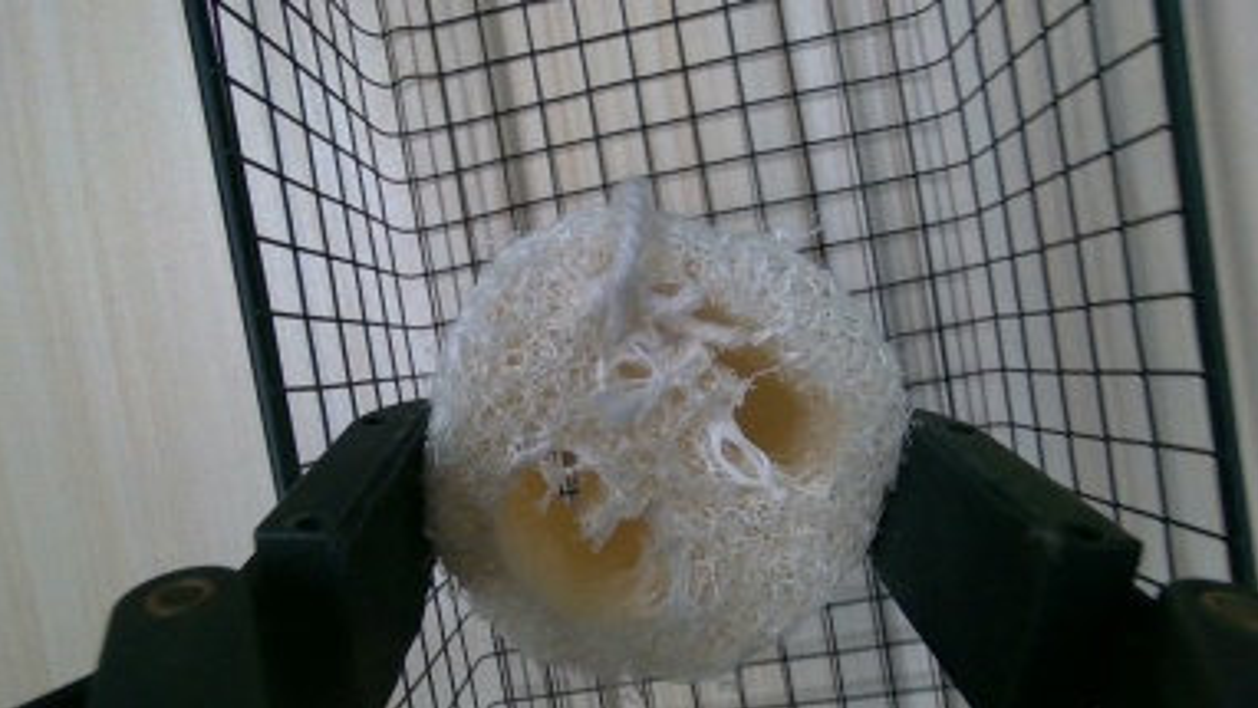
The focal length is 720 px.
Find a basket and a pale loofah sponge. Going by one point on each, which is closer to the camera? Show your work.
Basket: pixel (953, 139), depth ≈ 17.9 cm
Pale loofah sponge: pixel (670, 400), depth ≈ 7.1 cm
Compare the depths: 7.1 < 17.9
Closer to the camera: pale loofah sponge
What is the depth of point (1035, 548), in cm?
6.5
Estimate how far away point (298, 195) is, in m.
0.198
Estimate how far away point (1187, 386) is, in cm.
17.6
